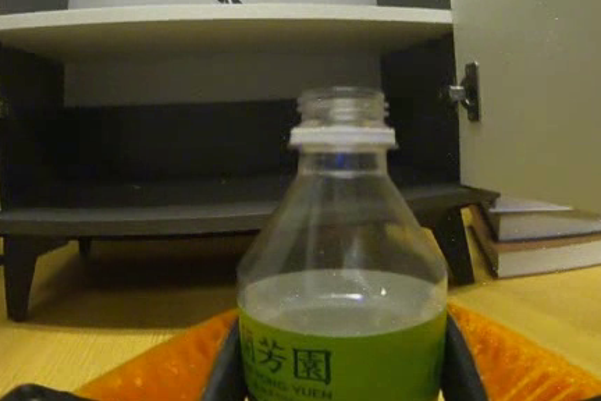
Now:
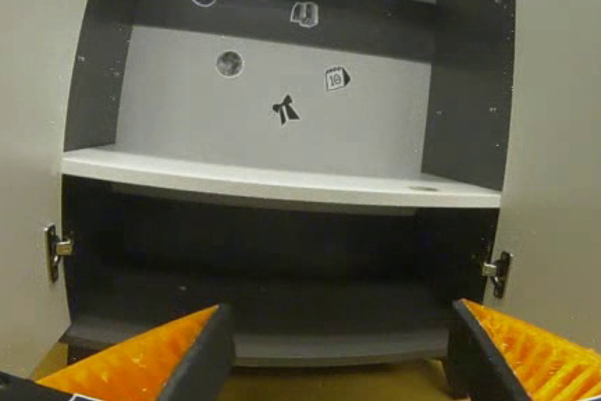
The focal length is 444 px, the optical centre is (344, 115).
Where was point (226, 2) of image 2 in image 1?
out of view
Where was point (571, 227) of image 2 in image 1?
[527, 8]
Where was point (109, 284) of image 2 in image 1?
[62, 195]
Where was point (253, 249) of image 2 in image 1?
[215, 150]
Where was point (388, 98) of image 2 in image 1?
out of view
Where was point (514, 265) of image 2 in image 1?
[482, 75]
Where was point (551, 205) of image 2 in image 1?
out of view
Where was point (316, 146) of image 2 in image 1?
hidden
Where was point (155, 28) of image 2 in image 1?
out of view
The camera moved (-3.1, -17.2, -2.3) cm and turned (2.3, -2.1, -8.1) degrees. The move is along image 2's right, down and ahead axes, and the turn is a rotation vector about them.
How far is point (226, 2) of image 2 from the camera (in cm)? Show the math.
Same point in image 1: out of view, so can't triangulate
Depth ≈ 62.8 cm
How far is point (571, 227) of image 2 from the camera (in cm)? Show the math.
Same point in image 1: (527, 8)
Lens distortion: too large to triangulate
Depth ≈ 34.2 cm
